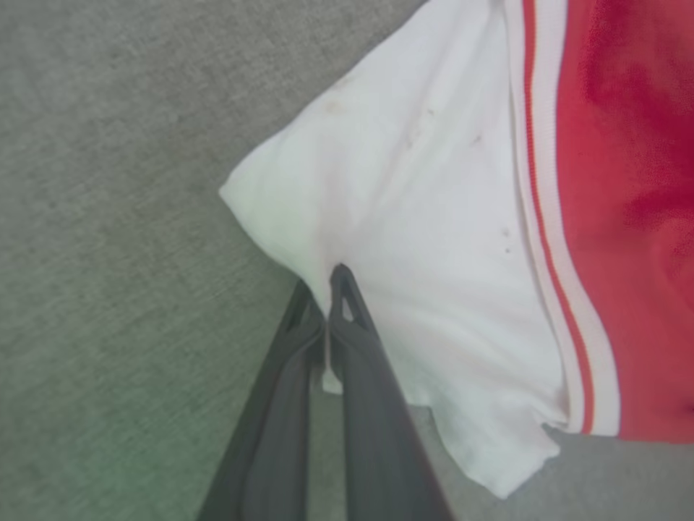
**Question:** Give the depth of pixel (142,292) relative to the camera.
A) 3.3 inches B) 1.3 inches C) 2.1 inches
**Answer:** A) 3.3 inches

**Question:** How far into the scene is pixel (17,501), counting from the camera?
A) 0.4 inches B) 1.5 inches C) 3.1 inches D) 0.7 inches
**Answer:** C) 3.1 inches

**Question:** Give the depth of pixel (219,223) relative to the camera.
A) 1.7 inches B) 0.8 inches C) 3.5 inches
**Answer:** C) 3.5 inches

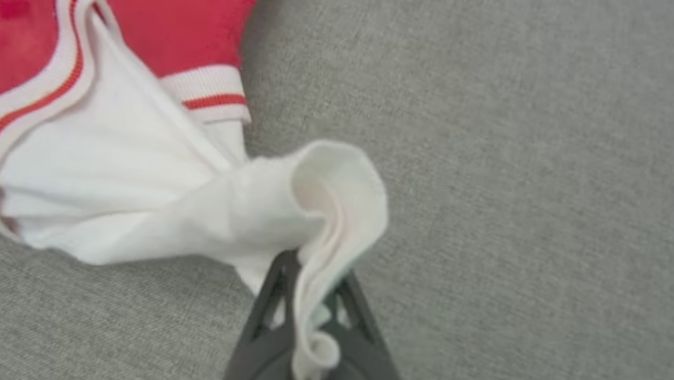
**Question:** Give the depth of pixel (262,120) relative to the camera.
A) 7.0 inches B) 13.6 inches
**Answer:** A) 7.0 inches

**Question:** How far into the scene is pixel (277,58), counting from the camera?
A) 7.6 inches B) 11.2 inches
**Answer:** A) 7.6 inches

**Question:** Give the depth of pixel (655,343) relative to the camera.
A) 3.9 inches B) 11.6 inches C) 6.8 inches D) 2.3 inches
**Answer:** C) 6.8 inches

